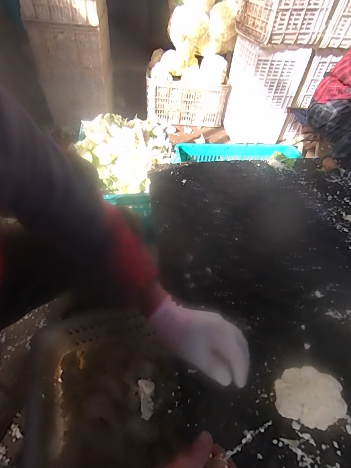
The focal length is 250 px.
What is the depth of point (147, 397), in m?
0.38
